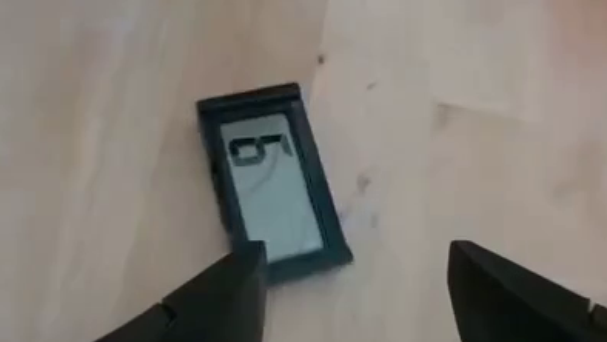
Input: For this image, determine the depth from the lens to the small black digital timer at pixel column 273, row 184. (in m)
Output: 0.159 m, roughly.
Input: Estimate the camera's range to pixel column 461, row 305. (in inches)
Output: 3.9 in or so.
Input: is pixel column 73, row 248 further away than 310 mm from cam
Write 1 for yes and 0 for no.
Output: 0
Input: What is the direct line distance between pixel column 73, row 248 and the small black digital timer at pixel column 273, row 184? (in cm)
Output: About 6.3 cm apart.
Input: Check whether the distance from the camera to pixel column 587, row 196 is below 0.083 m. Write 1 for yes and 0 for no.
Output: 0
